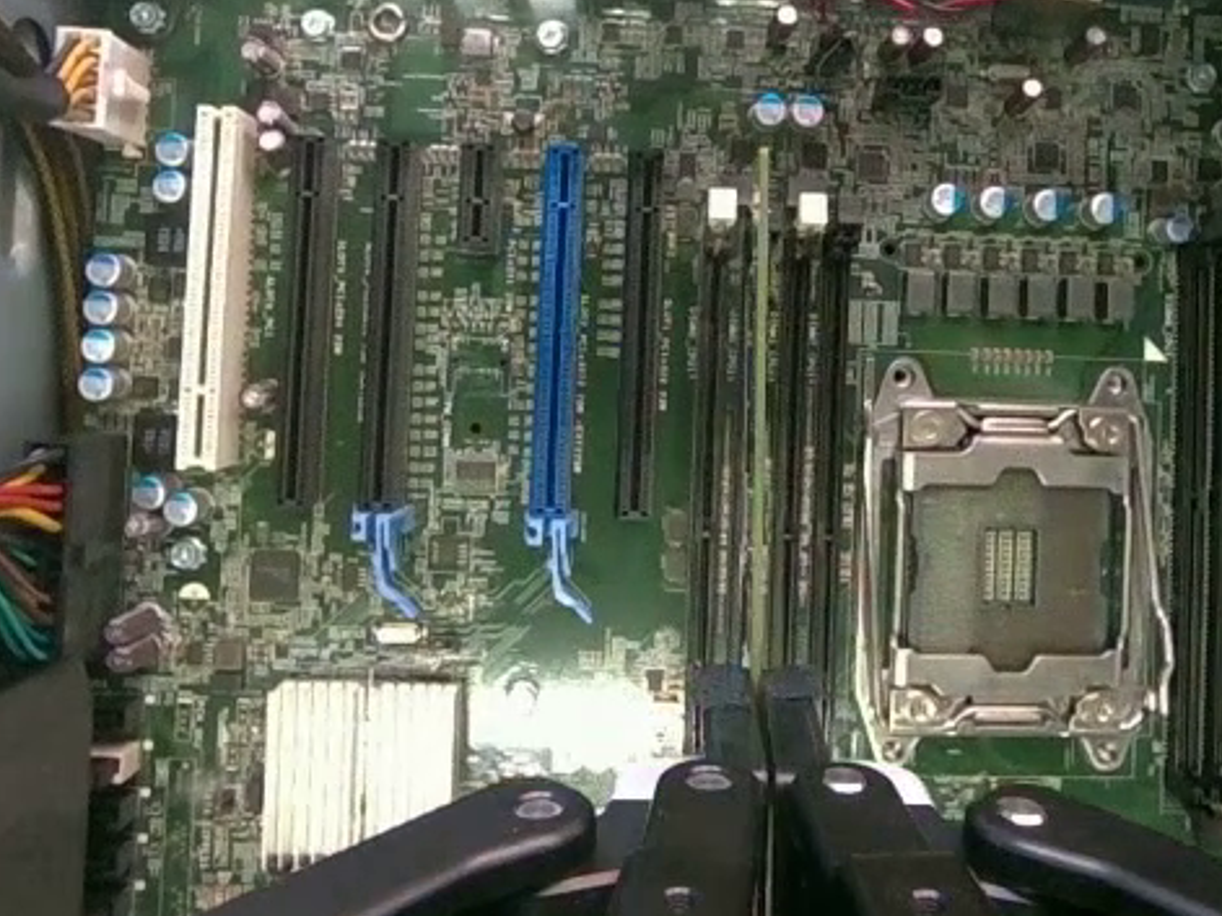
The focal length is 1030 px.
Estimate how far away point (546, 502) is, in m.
0.25
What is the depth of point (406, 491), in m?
0.25
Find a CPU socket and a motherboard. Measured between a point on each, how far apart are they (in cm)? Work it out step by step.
CPU socket: pixel (1007, 572), depth ≈ 25.8 cm
Motherboard: pixel (569, 351), depth ≈ 25.2 cm
Difference across the image ≈ 12.4 cm
Depth difference = 25.8 − 25.2 = 0.6 cm
Straight-line distance = √(difference across the image² + depth difference²) = √(12.4² + 0.6²) = 12.4 cm
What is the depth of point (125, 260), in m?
0.25
